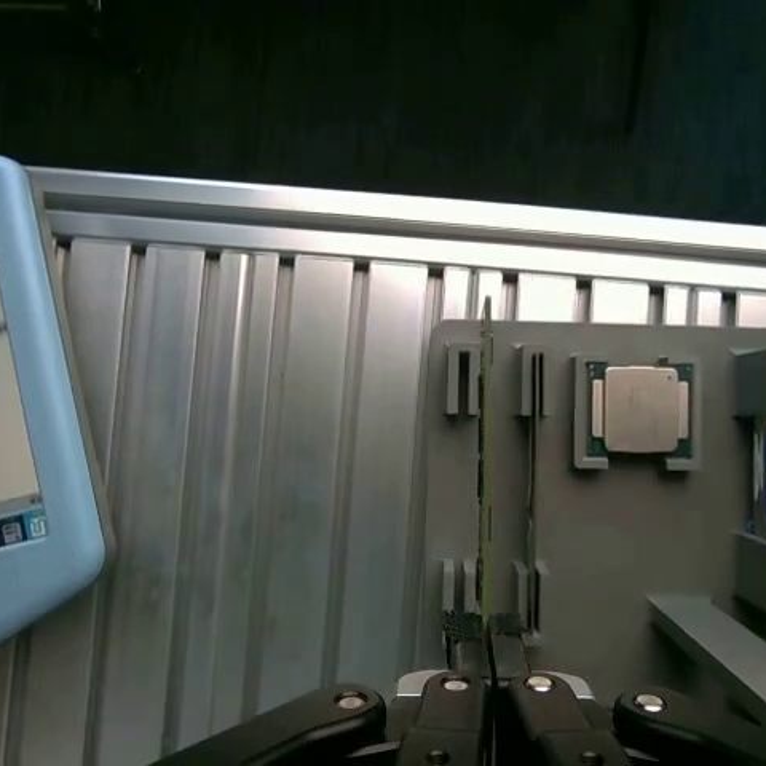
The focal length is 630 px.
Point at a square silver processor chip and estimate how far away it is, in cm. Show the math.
Position in the image: (640, 394)
Opposite edges: (642, 367), (642, 452)
Span in the image = 452 - 367 = 85 px
Physical span ≈ 4.2 cm
Distance from the camera = focal length · physical span / span in the image = 630 · 4.2 / 85 = 31.1 cm
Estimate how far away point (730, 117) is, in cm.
124.2
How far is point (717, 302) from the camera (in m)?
0.340
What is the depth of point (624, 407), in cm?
31.3
